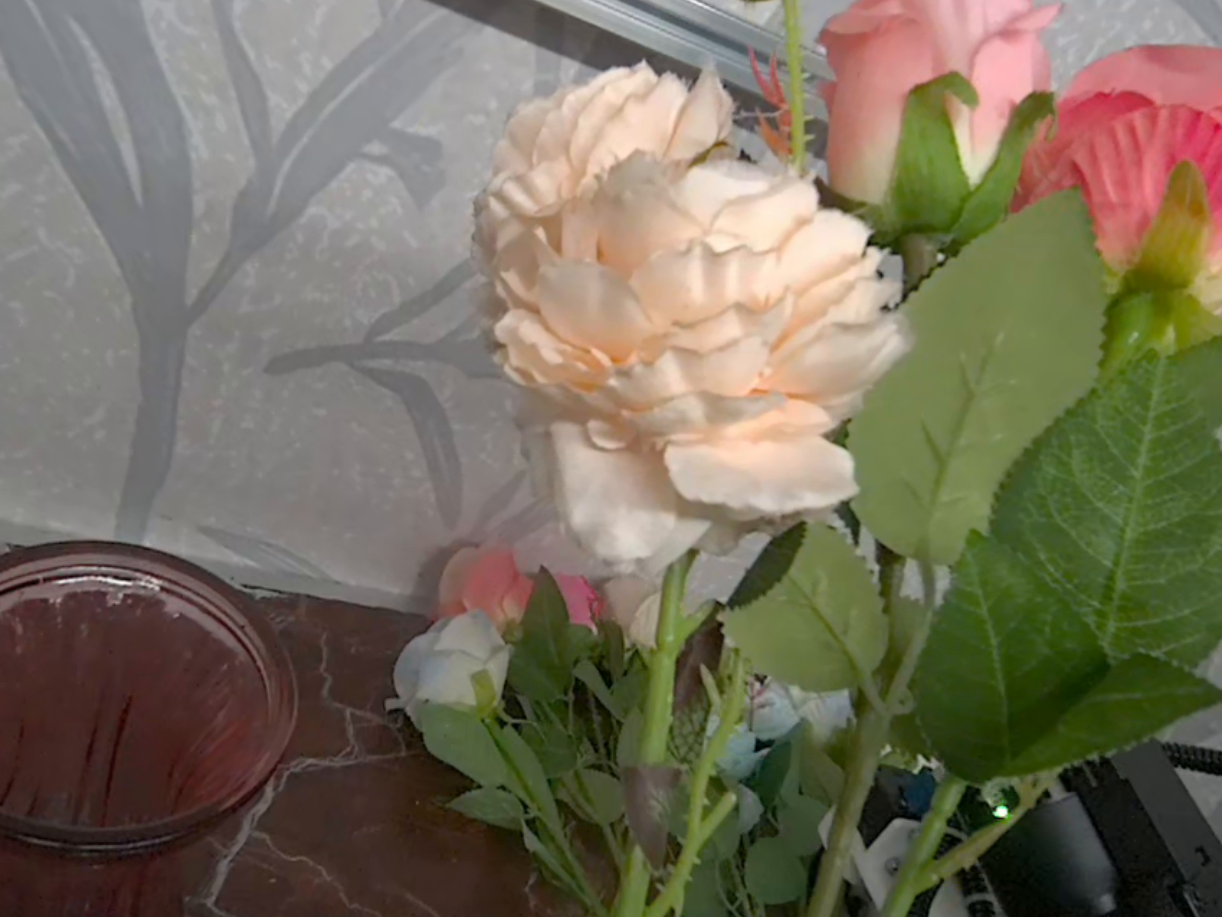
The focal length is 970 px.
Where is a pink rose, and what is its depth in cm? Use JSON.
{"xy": [953, 17], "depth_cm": 20.6}
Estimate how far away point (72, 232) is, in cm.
53.7
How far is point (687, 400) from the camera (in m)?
0.15
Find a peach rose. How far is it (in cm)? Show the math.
Position in the image: (703, 330)
Opposite edges: (501, 357), (873, 249)
Apparent span = √((873 - 501)² + (357 - 249)²) = 387 px
Physical span ≈ 6.6 cm
Distance = focal length × physical span / apparent span = 970 × 6.6 / 387 = 16.5 cm
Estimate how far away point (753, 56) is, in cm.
52.9
